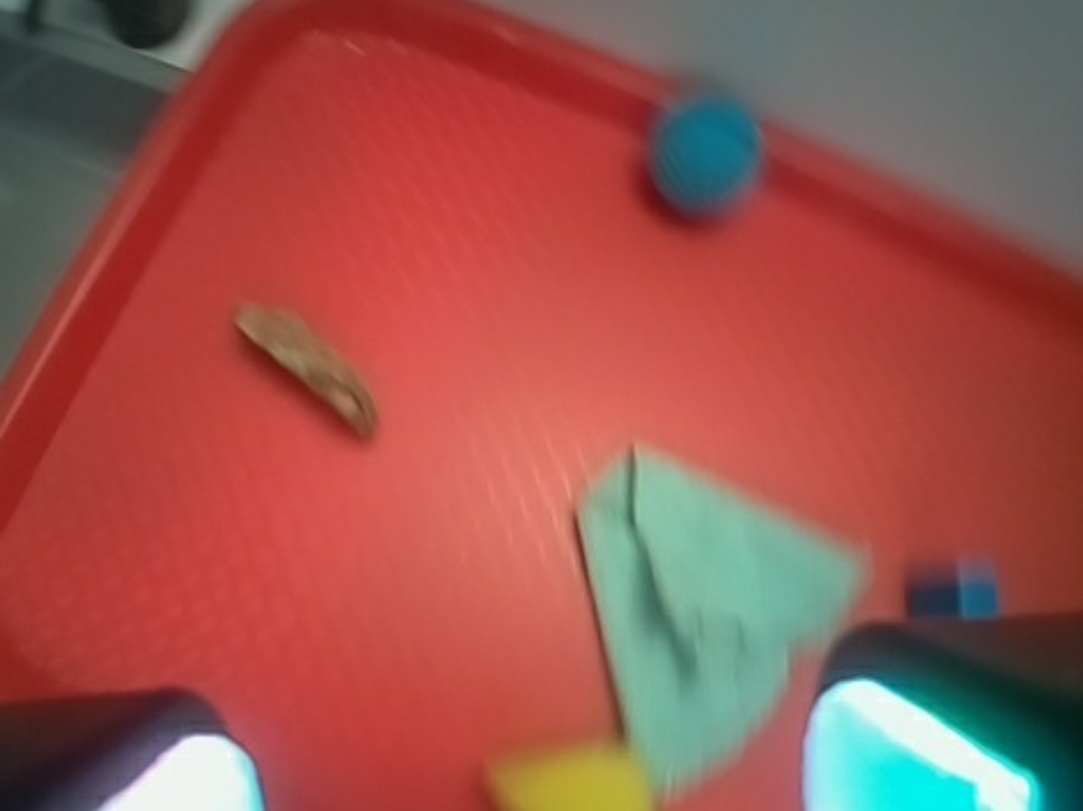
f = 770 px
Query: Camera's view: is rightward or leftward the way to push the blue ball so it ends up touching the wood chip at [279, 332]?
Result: leftward
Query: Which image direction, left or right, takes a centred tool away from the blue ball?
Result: left
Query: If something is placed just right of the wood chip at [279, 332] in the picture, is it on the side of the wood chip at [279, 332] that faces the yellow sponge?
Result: yes
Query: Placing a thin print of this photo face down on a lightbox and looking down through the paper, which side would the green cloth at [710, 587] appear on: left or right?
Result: left
